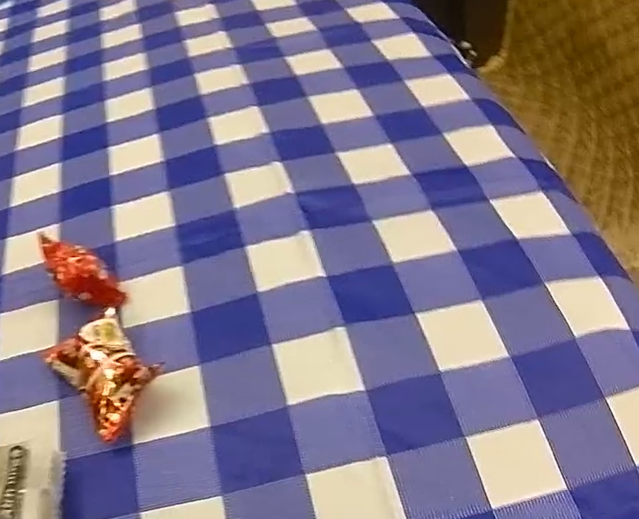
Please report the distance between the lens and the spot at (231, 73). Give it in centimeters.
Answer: Approximately 40.4 centimeters.
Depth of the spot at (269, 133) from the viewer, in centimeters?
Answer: Roughly 35.3 centimeters.
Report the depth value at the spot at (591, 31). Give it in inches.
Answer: That's 31.8 inches.
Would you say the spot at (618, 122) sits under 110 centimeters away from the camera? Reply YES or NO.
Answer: YES
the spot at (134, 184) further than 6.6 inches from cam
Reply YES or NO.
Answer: YES
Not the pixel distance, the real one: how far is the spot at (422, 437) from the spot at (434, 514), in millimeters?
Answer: The distance is about 28 millimeters.
